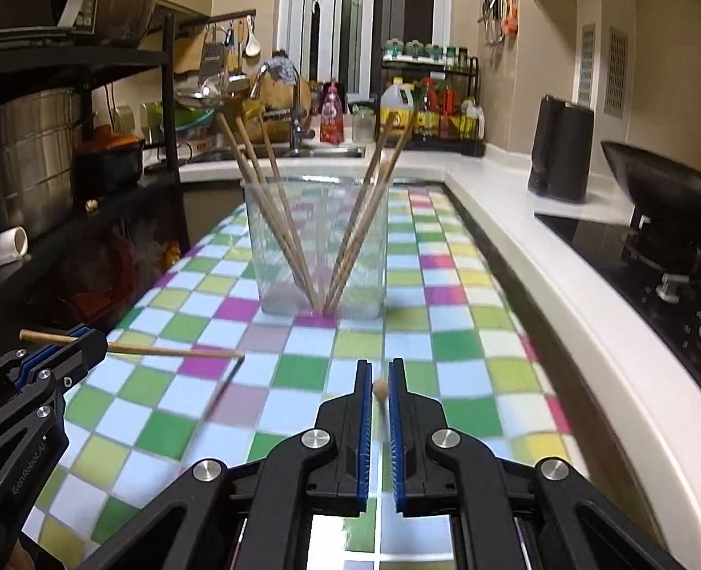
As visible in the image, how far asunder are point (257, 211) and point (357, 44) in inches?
55.24

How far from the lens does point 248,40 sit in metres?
1.21

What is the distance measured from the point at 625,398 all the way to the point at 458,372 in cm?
15.9

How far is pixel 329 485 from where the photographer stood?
68 millimetres

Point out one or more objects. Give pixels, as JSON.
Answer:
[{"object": "wooden chopstick", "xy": [174, 352]}]

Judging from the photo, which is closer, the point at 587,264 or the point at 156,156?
the point at 587,264

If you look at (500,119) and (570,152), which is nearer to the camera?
(570,152)

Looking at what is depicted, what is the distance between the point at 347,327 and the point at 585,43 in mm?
1134

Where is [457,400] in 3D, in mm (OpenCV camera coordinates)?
(92, 101, 283)

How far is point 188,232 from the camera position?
106.8 cm

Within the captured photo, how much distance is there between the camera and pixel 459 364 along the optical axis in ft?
1.05

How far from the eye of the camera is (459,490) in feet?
0.21

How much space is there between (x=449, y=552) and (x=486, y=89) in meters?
1.39

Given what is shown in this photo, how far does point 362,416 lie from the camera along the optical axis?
9.2 cm

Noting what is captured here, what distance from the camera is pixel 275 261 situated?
14.86 inches

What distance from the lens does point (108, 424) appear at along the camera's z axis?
24.3 cm

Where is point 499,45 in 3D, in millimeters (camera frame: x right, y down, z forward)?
(504, -846, 934)

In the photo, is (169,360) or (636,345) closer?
(636,345)
